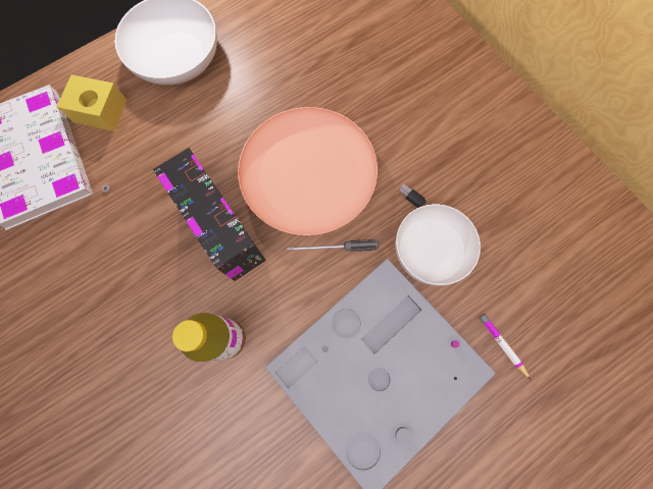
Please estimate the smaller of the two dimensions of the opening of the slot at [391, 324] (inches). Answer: 1.0 inches
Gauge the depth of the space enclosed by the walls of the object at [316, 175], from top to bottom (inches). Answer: 0.8 inches
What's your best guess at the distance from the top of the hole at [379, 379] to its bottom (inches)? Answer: 0.3 inches
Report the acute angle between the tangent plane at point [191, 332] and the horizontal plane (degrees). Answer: 0 deg
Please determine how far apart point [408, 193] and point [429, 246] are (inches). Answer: 3.2 inches
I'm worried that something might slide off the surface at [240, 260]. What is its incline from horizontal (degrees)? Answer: 90 deg
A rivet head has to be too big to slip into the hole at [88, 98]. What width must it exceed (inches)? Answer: 1.1 inches
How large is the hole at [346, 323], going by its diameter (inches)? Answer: 1.5 inches
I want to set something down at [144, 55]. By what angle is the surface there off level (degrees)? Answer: 28 deg
